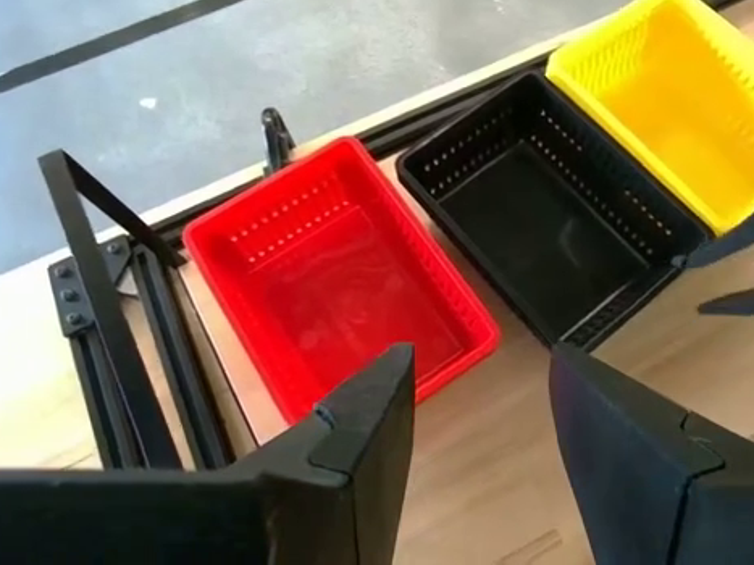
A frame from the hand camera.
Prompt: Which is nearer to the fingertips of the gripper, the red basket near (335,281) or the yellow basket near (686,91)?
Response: the red basket

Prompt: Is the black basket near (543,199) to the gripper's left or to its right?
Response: right

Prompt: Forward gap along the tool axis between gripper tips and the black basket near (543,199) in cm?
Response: 28.3 centimetres

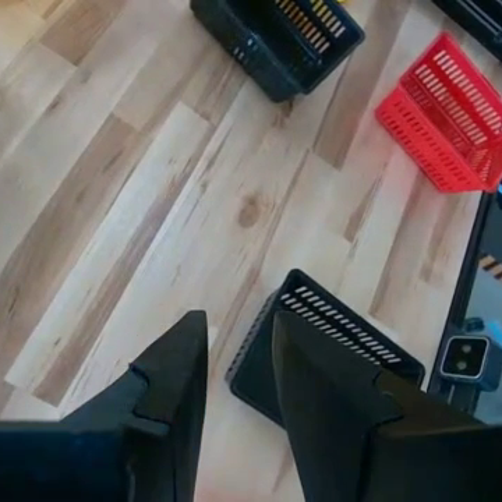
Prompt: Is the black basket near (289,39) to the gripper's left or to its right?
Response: right

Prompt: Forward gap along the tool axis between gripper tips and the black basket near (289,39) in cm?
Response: 41.9 centimetres

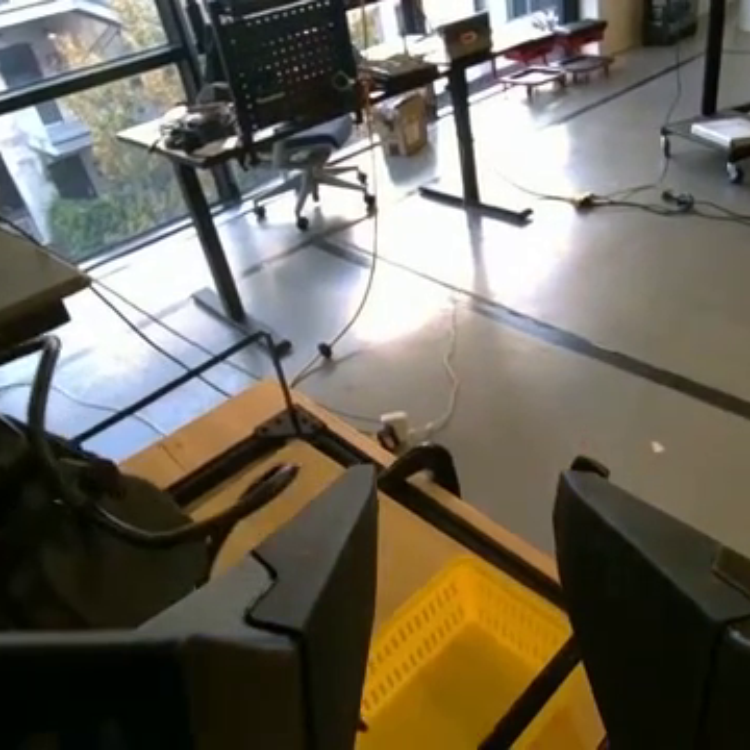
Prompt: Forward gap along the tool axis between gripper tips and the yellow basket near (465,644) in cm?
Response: 30.1 centimetres

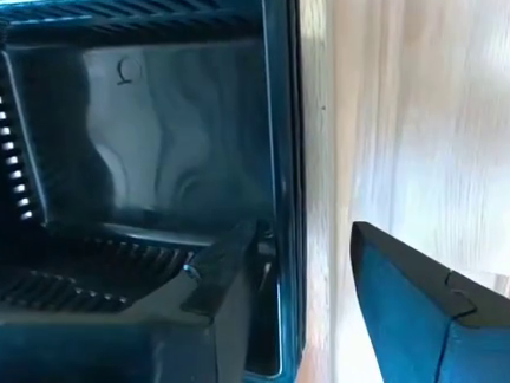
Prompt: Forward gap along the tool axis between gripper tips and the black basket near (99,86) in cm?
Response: 11.1 centimetres

